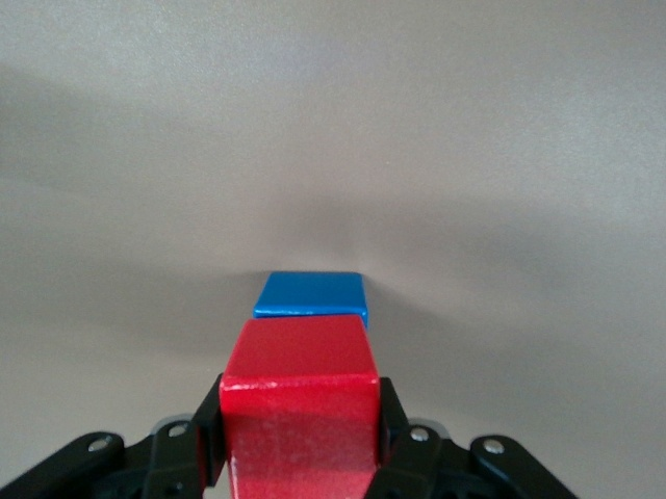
**Question:** How far away from the viewer does the surface at [107, 405] sit?
**Answer:** 9.4 in.

**Question:** Let me know the depth of the surface at [377, 250].
**Answer:** 8.3 in.

**Question:** Find the distance between the surface at [84, 330] and the camera.
**Answer:** 8.8 in.

**Question:** What distance is the surface at [94, 197] from the camera at?
**Answer:** 8.0 in.

**Question:** Depth estimate for the surface at [125, 152], please.
**Answer:** 7.8 in.

**Question:** How far is it from the surface at [377, 250] over to the surface at [94, 197]?
**Answer:** 5.8 in.

